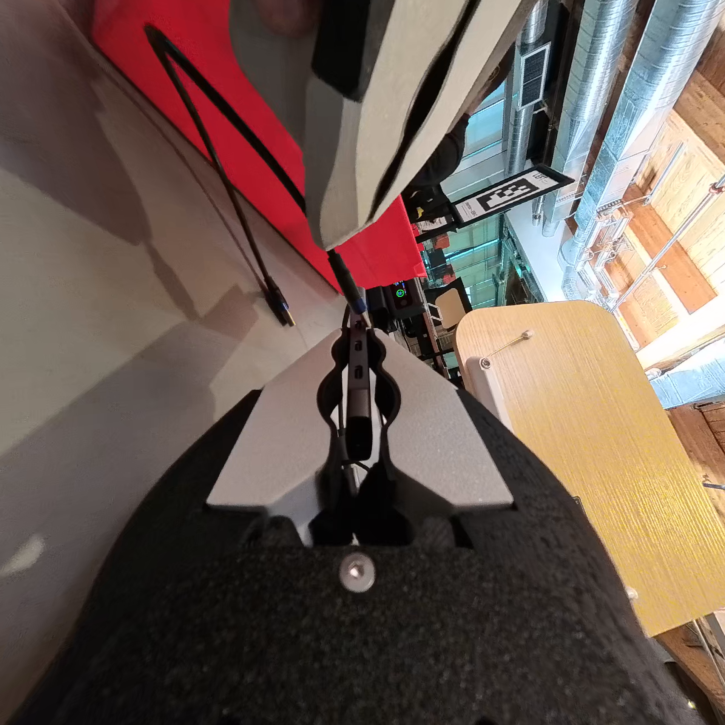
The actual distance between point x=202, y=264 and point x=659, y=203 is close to 5.241 metres.
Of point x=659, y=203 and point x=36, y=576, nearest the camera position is point x=36, y=576.
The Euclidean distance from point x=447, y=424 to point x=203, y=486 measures 0.061 metres.
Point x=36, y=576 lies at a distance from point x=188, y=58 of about 0.203 metres.
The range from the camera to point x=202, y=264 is 0.158 metres.
